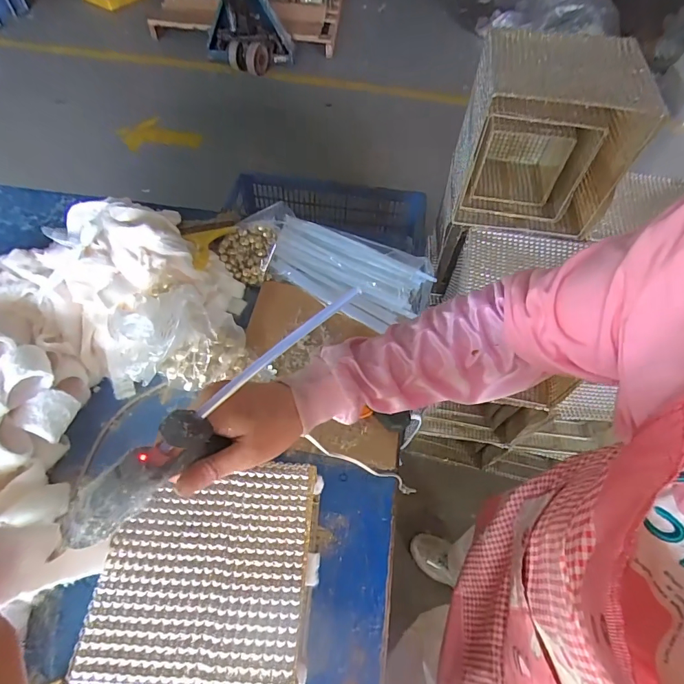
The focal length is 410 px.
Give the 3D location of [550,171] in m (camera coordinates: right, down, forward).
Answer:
(0.559, -0.459, 1.100)

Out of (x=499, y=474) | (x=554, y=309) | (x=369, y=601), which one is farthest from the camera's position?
(x=499, y=474)

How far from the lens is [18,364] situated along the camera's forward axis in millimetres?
615

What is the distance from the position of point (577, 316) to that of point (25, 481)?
742 millimetres

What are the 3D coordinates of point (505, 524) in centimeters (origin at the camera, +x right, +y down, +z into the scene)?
(27.1, 30.3, 67.9)

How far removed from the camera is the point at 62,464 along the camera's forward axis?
671 mm

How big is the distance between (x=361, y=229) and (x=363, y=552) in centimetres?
137.6

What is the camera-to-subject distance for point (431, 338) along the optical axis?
1.231ft

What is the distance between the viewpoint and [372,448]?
2.226ft

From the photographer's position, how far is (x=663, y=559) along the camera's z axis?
9.24 inches

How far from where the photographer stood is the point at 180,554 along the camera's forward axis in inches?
16.34

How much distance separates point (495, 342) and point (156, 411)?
1.934ft

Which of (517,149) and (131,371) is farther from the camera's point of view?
(517,149)

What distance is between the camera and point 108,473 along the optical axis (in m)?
0.277

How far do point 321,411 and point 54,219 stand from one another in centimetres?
104.4

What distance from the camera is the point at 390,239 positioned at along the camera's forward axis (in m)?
0.958

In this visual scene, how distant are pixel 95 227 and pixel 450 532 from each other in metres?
1.257

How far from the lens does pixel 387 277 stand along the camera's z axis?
0.868 metres

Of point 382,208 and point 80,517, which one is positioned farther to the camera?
point 382,208

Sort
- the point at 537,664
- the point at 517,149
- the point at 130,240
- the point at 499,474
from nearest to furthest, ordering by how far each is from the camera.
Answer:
the point at 537,664, the point at 130,240, the point at 517,149, the point at 499,474

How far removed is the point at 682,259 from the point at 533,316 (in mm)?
108

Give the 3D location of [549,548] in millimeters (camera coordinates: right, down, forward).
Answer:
(222, 221, 437)

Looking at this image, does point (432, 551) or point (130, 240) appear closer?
point (130, 240)
